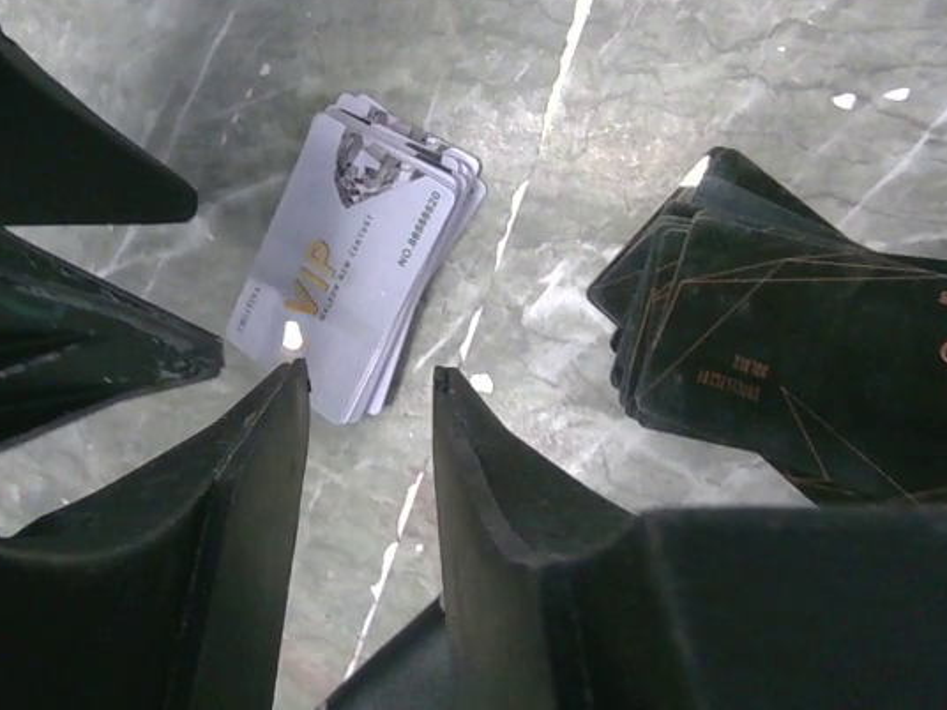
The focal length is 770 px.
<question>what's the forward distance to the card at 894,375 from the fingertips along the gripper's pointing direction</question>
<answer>16 mm.</answer>
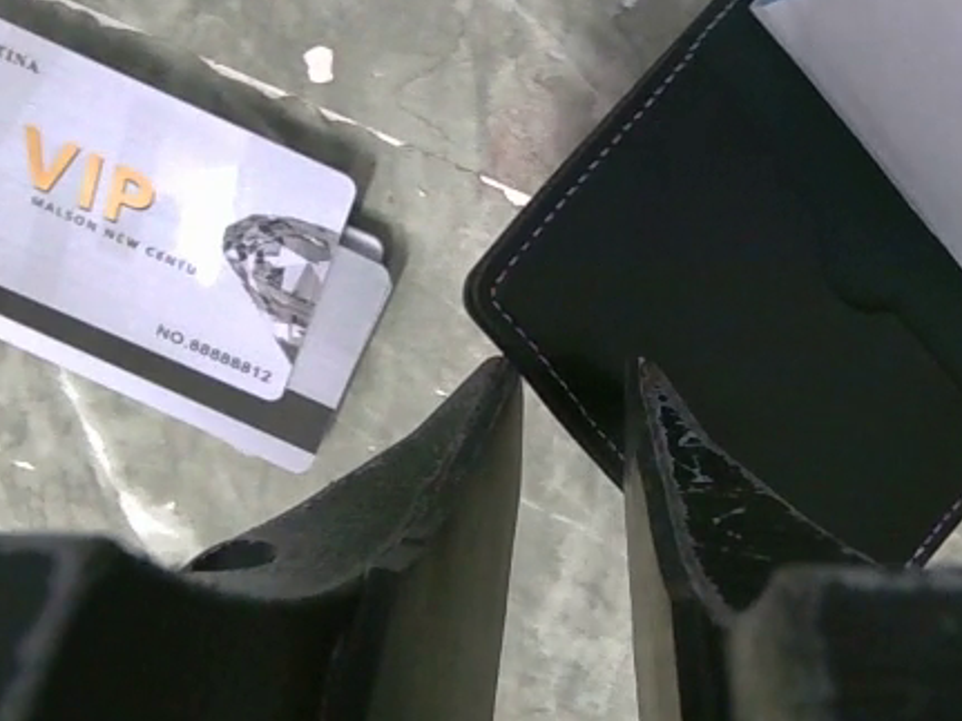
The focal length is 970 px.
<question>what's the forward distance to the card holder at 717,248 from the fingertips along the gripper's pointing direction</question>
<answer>27 mm.</answer>
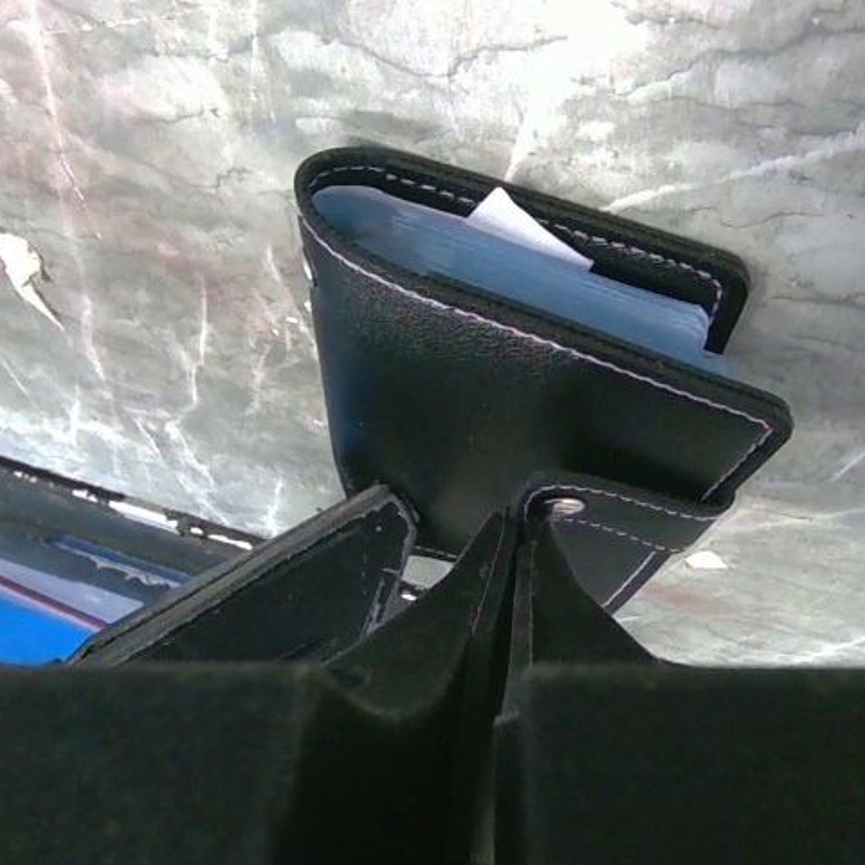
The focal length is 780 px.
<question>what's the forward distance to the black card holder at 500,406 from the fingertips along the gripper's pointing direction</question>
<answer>8 mm.</answer>
